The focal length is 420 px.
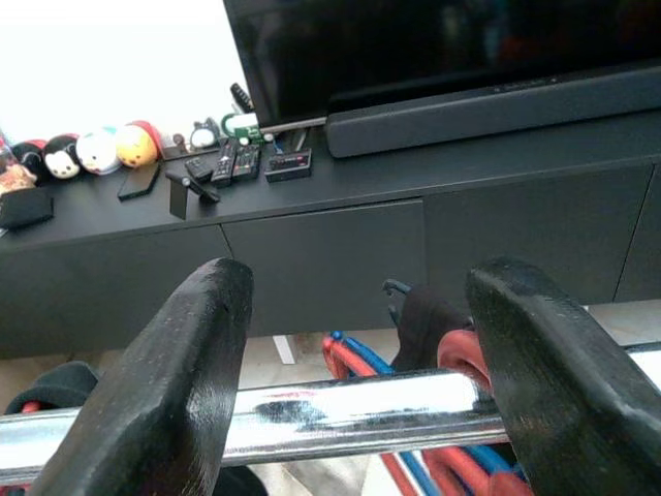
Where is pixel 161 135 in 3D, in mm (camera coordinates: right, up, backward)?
(-455, 294, -1131)

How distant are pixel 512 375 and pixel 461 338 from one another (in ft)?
0.102

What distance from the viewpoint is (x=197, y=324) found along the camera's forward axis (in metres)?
0.067

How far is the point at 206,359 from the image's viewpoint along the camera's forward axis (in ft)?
0.209

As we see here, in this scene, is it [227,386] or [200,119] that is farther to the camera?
[200,119]

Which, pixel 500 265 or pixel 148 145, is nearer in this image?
pixel 500 265

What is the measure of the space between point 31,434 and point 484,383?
0.392ft

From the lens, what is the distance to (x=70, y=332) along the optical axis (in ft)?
3.342

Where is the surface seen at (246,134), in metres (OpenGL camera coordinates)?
(-0.211, 0.275, -1.050)

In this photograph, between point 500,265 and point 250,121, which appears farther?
point 250,121

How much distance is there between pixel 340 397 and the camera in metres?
0.105

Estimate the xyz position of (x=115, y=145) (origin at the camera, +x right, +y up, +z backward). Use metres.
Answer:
(-0.547, 0.254, -1.067)

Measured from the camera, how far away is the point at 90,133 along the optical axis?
1.075 meters

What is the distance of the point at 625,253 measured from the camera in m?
0.811

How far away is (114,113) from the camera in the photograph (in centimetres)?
110.3

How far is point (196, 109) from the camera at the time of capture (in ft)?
3.563

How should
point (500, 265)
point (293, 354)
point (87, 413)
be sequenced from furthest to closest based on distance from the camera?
1. point (293, 354)
2. point (500, 265)
3. point (87, 413)

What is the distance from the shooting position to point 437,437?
0.101 m

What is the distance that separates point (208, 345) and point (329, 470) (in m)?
1.002

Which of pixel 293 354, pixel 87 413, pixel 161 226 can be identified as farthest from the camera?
pixel 293 354

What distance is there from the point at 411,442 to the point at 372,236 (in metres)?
0.713

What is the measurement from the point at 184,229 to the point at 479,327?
2.638 ft

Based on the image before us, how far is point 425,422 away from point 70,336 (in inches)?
45.30
